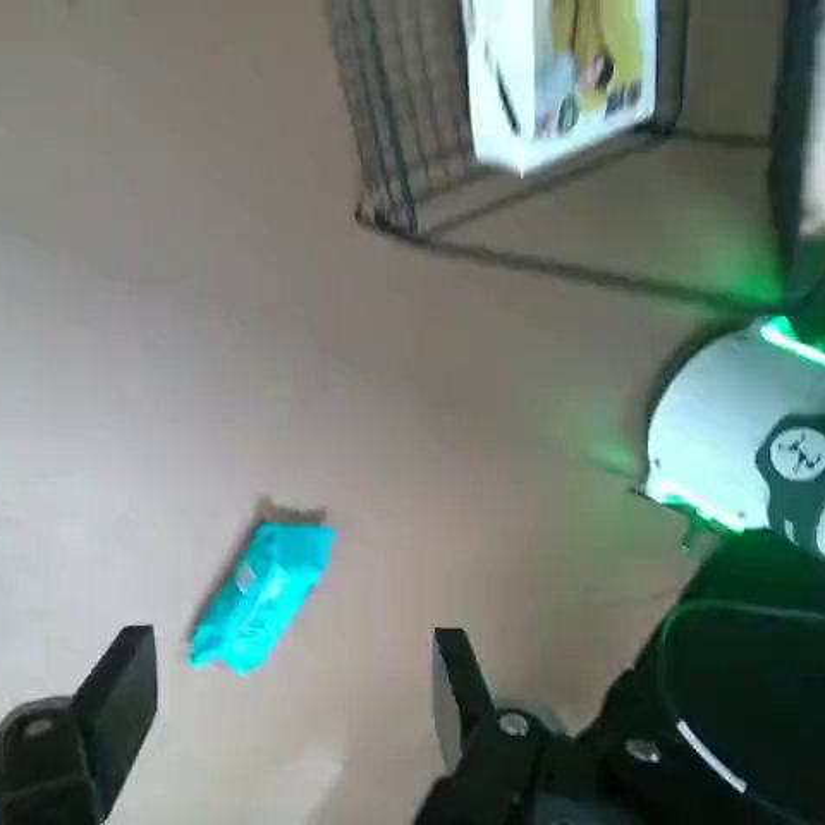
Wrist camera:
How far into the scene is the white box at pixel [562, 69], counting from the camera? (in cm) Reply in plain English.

The white box at pixel [562, 69] has a depth from the camera of 32 cm.

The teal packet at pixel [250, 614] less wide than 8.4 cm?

yes

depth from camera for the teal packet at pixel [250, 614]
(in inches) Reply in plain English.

In camera coordinates, the teal packet at pixel [250, 614] has a depth of 17 in.

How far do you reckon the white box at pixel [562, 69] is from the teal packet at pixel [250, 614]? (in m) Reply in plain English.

The vector from the white box at pixel [562, 69] to the teal packet at pixel [250, 614] has a length of 0.36 m.

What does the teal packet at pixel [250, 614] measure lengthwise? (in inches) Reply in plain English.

Along its longest axis, the teal packet at pixel [250, 614] measures 4 in.

